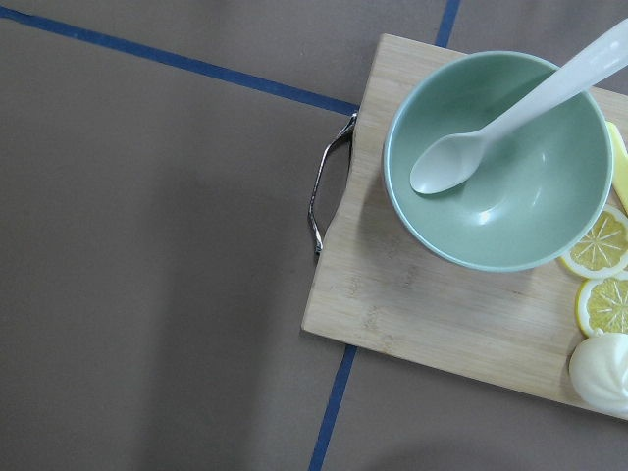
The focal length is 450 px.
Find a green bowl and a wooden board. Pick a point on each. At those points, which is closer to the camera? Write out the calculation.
Green bowl: at (537, 191), depth ≈ 31.5 cm
Wooden board: at (387, 296), depth ≈ 35.0 cm
Depths: 31.5 < 35.0
Answer: green bowl
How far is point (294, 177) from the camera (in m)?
0.363
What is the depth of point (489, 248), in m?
0.301
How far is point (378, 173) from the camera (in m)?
0.350
